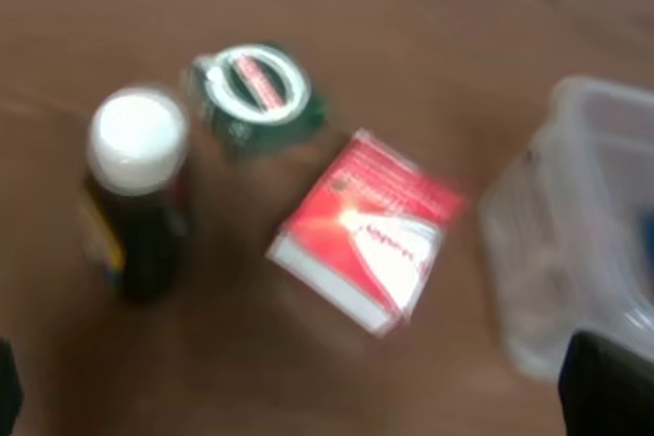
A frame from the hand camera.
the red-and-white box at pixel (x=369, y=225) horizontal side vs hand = right
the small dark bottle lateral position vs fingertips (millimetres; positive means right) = -46
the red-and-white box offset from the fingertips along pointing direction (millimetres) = 168
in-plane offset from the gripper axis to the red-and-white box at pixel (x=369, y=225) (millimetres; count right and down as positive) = (46, 80)
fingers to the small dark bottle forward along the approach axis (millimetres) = 98
